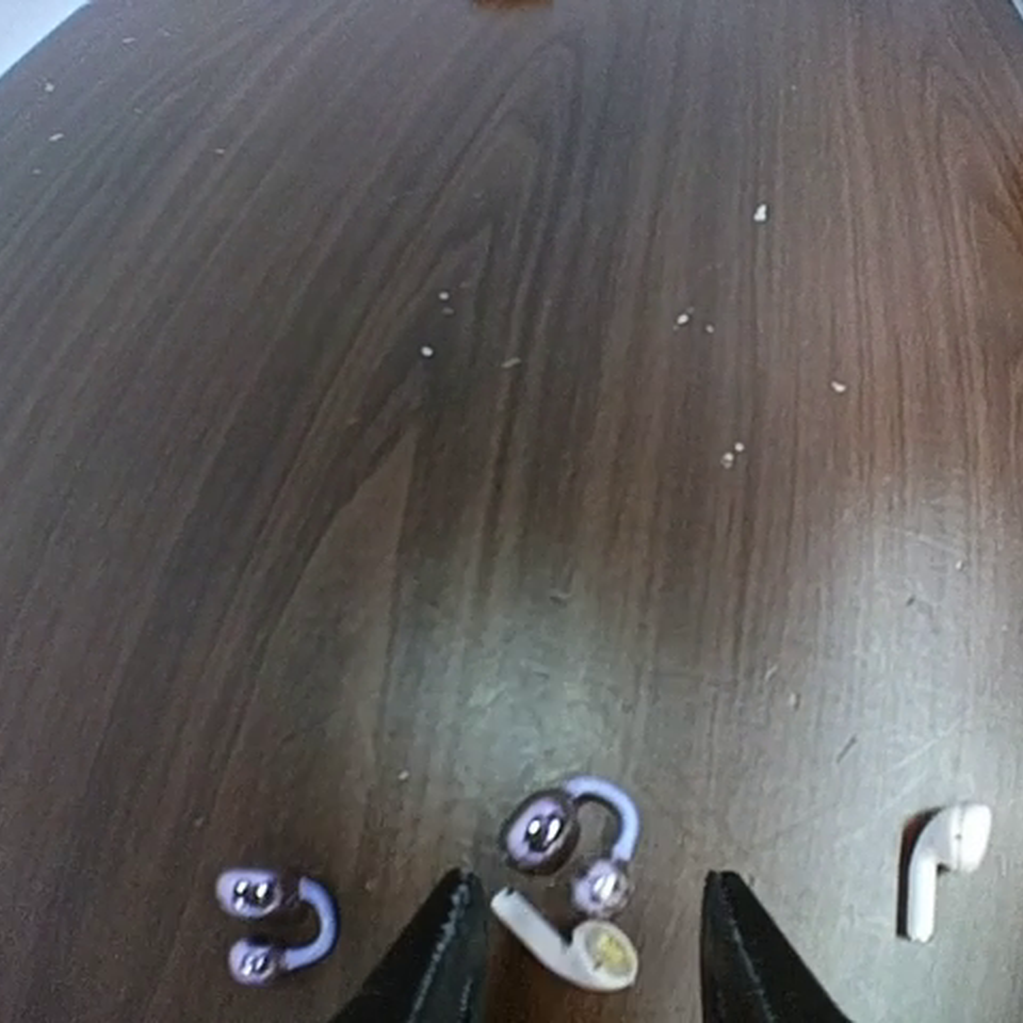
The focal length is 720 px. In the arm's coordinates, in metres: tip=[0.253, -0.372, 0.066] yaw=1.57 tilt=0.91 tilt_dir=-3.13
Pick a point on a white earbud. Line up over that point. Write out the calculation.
White earbud: at (953, 842)
Where the gripper would land: (595, 898)
Error right in the image ≈ 0.078 m
Error up in the image ≈ 0.007 m
Image right, in the arm's axes = (cos(yaw), sin(yaw)) = (cos(1.57), sin(1.57)) = (0.001, 1.000)
Image up, in the arm's axes = (-sin(yaw), cos(yaw)) = (-1.000, 0.001)
Move = error right * image right + error up * image up = 0.078 * (0.001, 1.000) + 0.007 * (-1.000, 0.001) = (-0.007, 0.078) m
Goal = tip + move = (0.253, -0.372) + (-0.007, 0.078) = (0.246, -0.294) m
Length of the move = sqrt((-0.007)^2 + 0.078^2) = 0.078 m
Lined up before the move (within 0.02 m)? 0.078 >= 0.02, so no
